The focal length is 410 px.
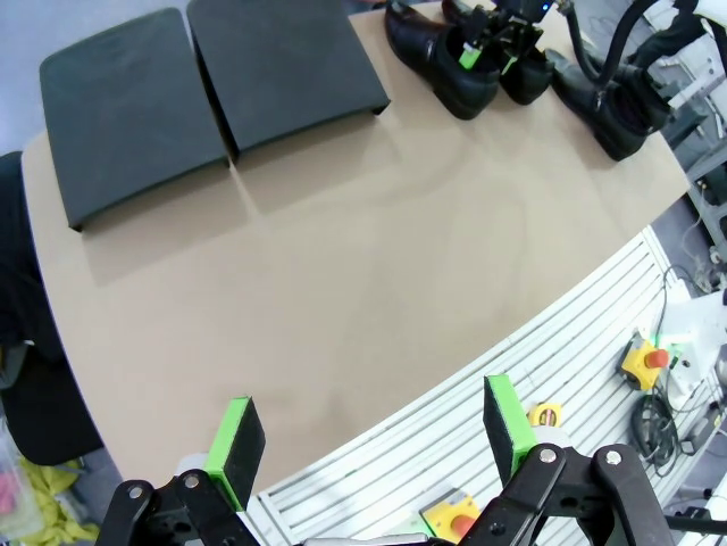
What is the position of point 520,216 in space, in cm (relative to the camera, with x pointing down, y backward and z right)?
(-9.5, -59.2, 23.4)

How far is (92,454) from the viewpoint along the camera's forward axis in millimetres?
1097

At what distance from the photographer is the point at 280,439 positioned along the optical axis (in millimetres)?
443

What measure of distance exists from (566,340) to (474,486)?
0.32 metres

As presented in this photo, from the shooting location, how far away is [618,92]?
612 mm

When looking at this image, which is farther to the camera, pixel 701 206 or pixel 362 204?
pixel 701 206

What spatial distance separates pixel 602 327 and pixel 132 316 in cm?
82.0

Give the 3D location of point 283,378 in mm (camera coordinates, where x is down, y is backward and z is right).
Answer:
(114, -463, -96)

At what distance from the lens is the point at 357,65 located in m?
0.51

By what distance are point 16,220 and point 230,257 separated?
0.69 metres

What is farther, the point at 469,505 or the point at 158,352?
the point at 469,505

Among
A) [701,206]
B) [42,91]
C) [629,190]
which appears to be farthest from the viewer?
[701,206]

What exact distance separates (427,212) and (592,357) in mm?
464

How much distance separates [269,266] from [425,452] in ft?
1.24

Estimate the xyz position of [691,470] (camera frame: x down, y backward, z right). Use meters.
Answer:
(0.460, -0.693, 0.784)

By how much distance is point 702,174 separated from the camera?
1.79 m

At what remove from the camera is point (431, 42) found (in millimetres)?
561

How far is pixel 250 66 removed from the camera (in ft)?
1.52

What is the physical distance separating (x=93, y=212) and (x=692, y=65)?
4.39m

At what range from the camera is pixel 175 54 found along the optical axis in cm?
43.3

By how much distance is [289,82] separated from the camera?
479 millimetres

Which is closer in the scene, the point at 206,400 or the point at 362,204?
the point at 206,400

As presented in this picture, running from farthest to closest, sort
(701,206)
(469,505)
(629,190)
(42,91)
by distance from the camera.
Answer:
(701,206), (629,190), (469,505), (42,91)
